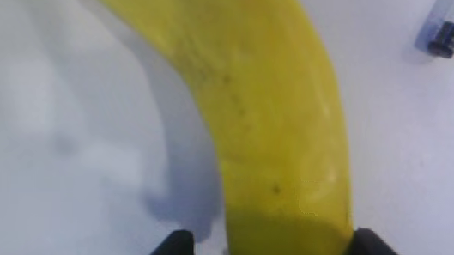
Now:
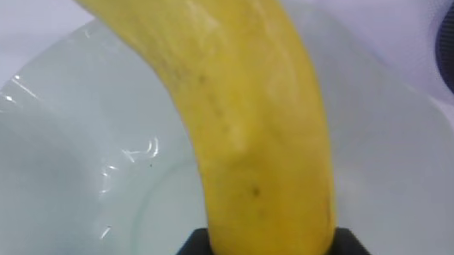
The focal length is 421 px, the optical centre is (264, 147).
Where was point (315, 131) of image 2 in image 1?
moved
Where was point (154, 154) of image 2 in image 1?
out of view
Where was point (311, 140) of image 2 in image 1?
moved
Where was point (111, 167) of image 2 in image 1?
out of view
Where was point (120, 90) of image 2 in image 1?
out of view
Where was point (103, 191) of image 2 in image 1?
out of view
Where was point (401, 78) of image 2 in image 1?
out of view
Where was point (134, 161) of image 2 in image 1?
out of view
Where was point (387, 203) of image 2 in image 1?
out of view
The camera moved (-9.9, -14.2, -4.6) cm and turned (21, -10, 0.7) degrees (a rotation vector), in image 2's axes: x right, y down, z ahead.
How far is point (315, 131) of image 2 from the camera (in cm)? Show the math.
Match in image 1: it moved, so can't triangulate
Depth ~ 9.5 cm
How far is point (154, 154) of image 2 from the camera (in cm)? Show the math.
Match in image 1: out of view, so can't triangulate
Depth ~ 22.4 cm
